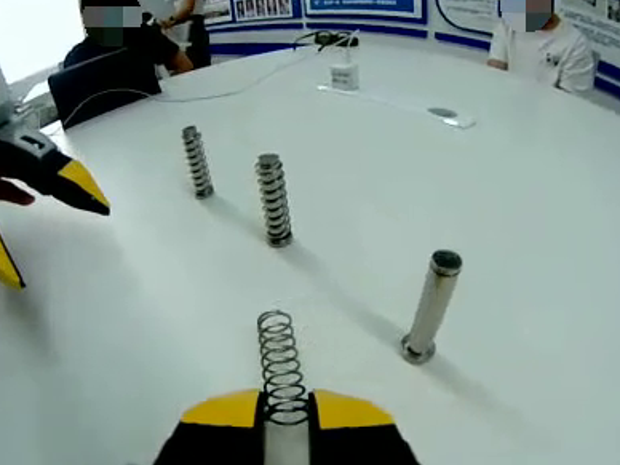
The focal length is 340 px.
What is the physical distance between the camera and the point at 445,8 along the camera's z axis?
66.50 inches

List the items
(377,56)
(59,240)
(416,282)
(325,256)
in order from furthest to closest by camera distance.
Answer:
(377,56) → (59,240) → (325,256) → (416,282)

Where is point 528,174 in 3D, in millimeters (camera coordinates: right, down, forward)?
(214, -56, 276)

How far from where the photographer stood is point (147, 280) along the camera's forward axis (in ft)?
0.61

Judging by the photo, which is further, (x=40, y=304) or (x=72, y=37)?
(x=72, y=37)

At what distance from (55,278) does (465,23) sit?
230.2 cm

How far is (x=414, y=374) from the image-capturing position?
134 millimetres

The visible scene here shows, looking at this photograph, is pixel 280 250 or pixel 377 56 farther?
pixel 377 56

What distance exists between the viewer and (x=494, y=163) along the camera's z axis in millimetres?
292

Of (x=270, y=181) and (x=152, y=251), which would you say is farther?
(x=152, y=251)

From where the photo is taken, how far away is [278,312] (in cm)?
16.7

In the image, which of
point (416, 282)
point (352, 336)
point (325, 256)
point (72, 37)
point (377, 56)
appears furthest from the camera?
point (72, 37)

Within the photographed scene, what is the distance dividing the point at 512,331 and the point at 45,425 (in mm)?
238

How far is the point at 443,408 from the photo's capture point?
0.393ft

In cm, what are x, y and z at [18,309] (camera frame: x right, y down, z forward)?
(-19.9, 5.3, 16.2)

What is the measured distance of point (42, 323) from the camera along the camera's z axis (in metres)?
0.15

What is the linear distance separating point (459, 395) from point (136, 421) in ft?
0.46

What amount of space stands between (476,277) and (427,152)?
0.551 feet

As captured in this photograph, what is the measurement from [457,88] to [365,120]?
0.934 ft

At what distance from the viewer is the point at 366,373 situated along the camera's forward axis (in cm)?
13.7

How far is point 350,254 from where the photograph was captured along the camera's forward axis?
0.654 feet

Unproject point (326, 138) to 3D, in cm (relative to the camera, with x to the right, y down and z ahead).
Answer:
(1.8, -9.8, 34.1)

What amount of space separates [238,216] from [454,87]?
20.12 inches
